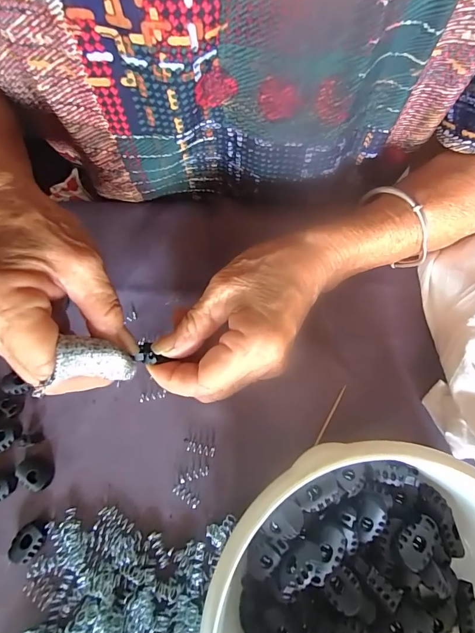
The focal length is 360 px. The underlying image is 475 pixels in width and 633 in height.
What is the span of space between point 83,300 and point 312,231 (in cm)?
13.6

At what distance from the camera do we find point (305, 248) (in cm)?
20.9

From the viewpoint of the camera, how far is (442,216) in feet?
0.724

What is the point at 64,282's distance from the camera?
0.619ft

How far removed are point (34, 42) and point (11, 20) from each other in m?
0.011

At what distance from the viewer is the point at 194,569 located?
22.3cm

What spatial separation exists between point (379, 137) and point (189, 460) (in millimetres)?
250

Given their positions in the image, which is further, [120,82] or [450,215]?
[450,215]

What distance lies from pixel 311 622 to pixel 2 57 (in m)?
0.367

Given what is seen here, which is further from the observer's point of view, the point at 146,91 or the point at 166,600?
the point at 166,600

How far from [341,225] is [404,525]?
0.575ft

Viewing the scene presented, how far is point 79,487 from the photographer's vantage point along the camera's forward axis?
0.810 feet

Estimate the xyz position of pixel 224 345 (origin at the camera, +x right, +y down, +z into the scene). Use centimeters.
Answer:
(-0.6, 1.4, 19.1)

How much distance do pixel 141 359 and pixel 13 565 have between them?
0.151m

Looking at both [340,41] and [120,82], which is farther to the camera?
[120,82]

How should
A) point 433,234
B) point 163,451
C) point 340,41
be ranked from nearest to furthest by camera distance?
point 340,41, point 433,234, point 163,451

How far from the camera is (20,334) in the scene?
0.167 metres

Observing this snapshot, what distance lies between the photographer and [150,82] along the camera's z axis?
0.183 meters

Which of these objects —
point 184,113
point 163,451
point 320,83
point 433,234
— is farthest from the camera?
point 163,451

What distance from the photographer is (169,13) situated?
150mm

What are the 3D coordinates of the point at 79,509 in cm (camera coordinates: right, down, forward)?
(-9.9, 12.1, 24.2)

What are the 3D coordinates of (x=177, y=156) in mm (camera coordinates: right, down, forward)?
(-40, -111, 241)

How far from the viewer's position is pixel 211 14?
15.1 cm
